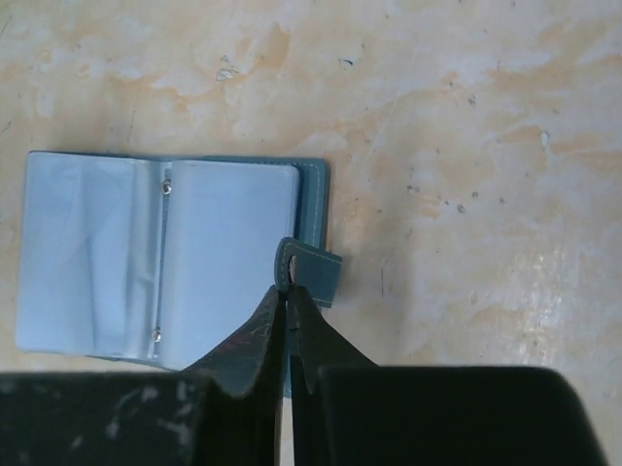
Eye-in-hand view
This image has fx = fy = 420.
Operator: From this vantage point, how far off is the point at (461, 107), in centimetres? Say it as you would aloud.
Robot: seventeen centimetres
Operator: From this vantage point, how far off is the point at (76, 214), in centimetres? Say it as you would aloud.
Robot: twenty centimetres
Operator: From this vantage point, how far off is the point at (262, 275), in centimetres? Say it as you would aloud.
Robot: eighteen centimetres
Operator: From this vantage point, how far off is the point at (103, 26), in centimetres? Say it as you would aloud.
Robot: twenty-one centimetres
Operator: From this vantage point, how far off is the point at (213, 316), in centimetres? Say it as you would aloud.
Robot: nineteen centimetres
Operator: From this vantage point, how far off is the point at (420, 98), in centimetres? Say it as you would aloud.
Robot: seventeen centimetres
